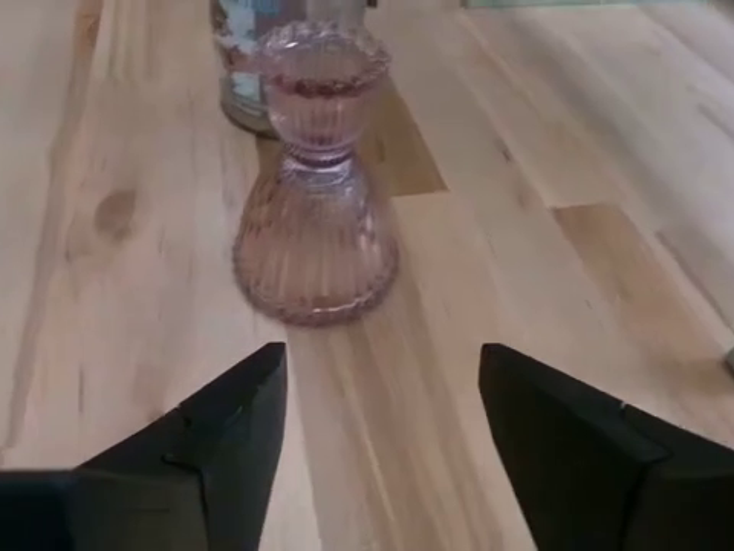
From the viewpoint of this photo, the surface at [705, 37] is 15 in away.
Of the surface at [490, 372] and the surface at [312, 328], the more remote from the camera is the surface at [312, 328].
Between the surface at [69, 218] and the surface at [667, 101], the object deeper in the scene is the surface at [667, 101].
